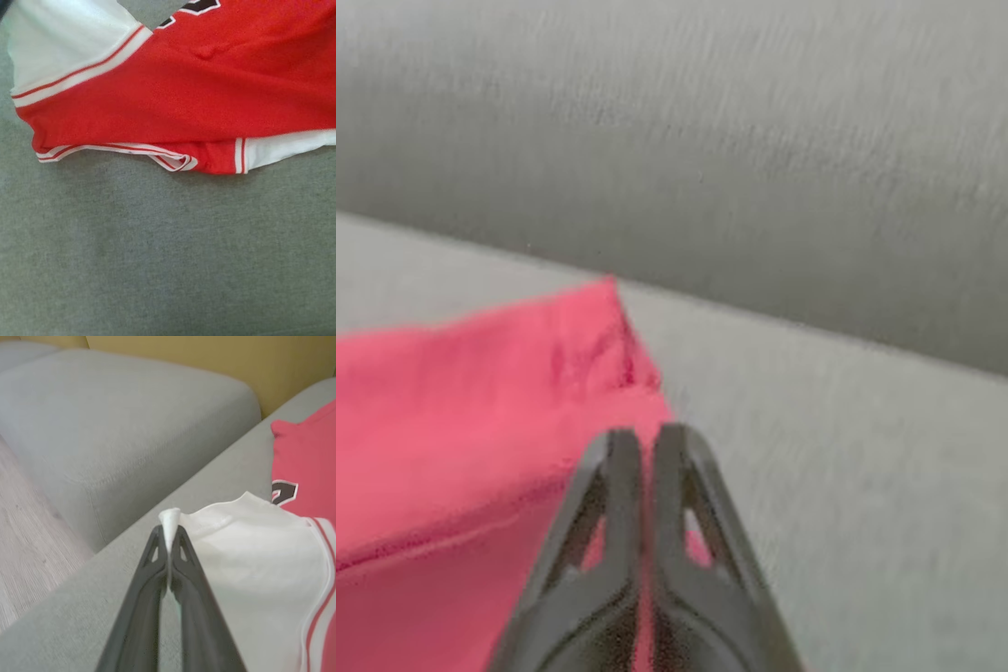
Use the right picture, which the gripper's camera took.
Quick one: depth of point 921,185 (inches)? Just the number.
15.2
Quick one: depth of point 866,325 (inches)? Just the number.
15.9
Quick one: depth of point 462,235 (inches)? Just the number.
17.6
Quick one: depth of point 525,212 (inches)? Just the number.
17.1
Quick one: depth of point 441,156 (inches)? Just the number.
17.2
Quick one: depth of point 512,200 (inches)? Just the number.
17.1
